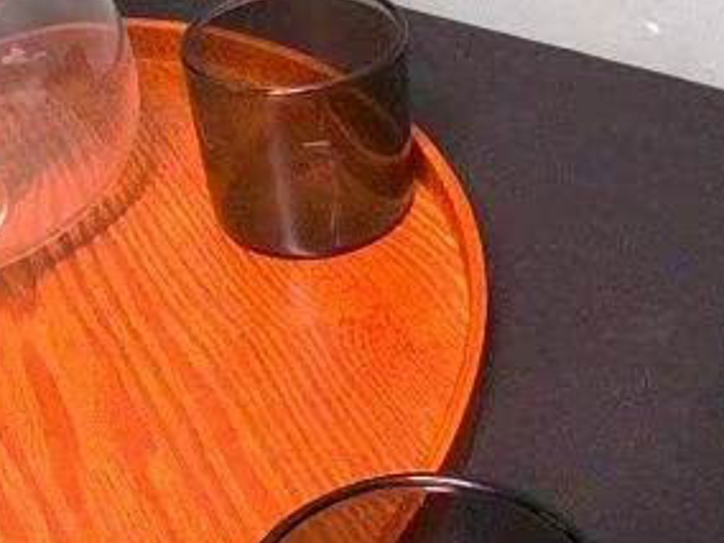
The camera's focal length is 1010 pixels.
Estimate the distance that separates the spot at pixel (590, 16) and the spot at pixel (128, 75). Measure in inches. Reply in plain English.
approx 7.5 inches
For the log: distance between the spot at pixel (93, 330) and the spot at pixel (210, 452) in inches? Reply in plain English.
Estimated: 2.5 inches.
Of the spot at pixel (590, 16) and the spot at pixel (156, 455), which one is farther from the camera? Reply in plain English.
The spot at pixel (590, 16) is more distant.
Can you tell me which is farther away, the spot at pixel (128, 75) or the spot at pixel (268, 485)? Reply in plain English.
The spot at pixel (128, 75), by depth.
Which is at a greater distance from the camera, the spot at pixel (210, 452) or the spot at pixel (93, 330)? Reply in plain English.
The more distant is the spot at pixel (93, 330).
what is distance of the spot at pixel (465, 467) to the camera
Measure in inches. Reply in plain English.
The depth is 9.7 inches.
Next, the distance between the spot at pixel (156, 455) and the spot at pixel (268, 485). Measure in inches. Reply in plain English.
Just about 1.2 inches.
